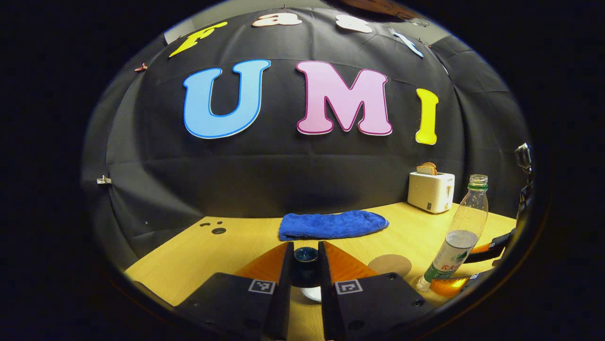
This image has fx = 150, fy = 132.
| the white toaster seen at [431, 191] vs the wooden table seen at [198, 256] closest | the wooden table |
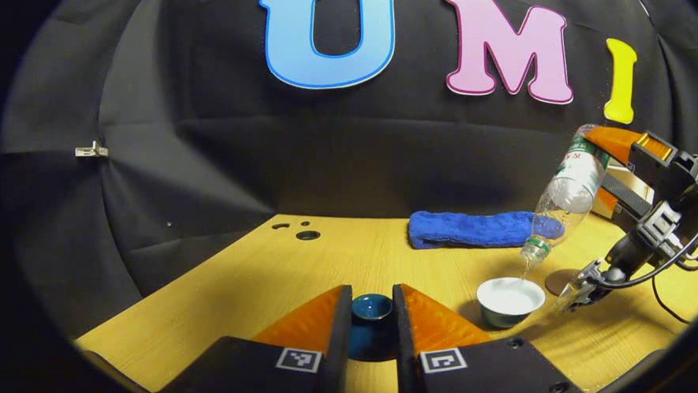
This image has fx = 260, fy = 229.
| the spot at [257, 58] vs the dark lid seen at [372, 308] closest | the dark lid seen at [372, 308] |
